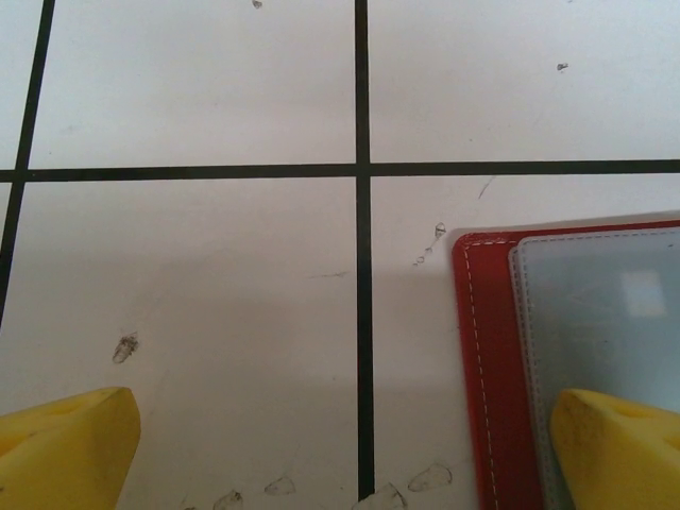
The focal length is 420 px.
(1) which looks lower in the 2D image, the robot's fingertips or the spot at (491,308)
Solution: the robot's fingertips
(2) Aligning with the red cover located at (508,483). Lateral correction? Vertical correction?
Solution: right by 3.9 centimetres and down by 1.9 centimetres
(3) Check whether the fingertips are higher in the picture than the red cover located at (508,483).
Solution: yes
